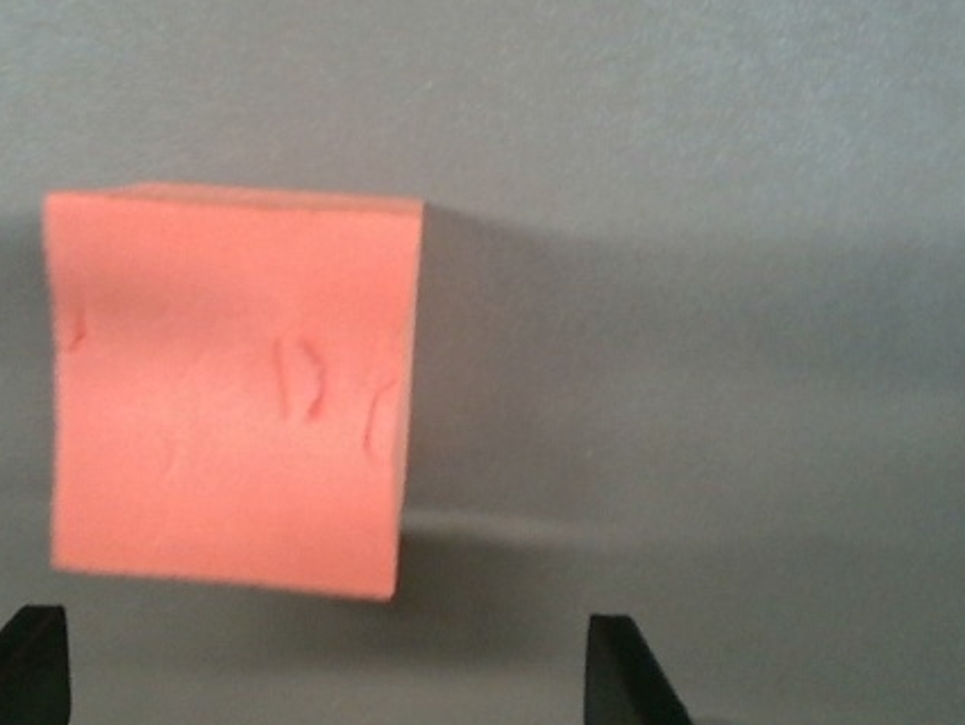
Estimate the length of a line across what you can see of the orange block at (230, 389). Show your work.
Real size: about 5.5 cm
Opposite edges: (56, 378), (409, 401)
Size in pixels = sqrt((409 - 56)^2 + (401 - 378)^2) = 354 px
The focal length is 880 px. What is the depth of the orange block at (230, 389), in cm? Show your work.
Distance from the camera = focal length * real size / size in pixels = 880 * 5.5 / 354 = 13.7 cm
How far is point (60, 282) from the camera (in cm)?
13.3
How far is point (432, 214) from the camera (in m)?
0.187
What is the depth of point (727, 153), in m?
0.182
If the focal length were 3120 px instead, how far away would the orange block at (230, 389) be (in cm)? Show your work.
Distance from the camera = focal length * real size / size in pixels = 3120 * 5.5 / 354 = 48.5 cm
